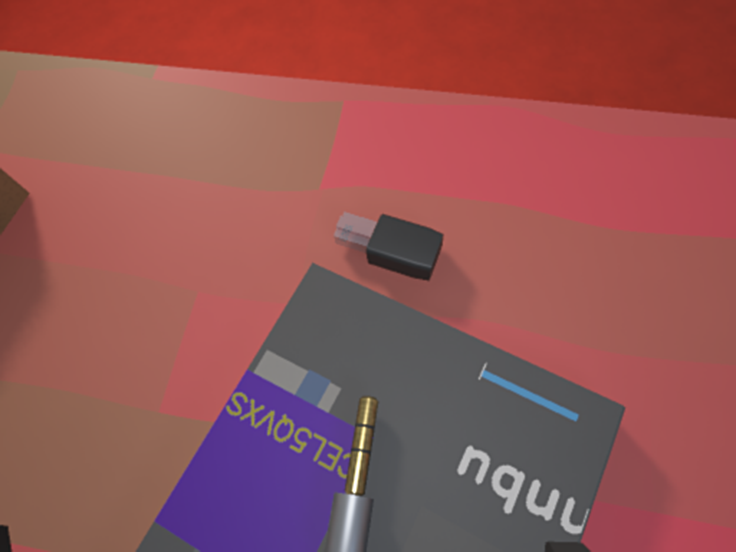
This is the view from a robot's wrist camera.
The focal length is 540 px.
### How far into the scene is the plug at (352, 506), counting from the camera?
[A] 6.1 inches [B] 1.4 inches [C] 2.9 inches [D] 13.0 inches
[A]

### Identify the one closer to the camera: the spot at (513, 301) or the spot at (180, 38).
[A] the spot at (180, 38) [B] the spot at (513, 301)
[B]

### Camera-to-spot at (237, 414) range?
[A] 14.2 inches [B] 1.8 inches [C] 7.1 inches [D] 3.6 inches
[C]

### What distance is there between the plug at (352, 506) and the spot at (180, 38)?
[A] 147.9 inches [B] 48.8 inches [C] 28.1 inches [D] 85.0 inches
[B]

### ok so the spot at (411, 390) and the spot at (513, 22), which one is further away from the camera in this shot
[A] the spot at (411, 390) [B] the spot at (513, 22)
[B]

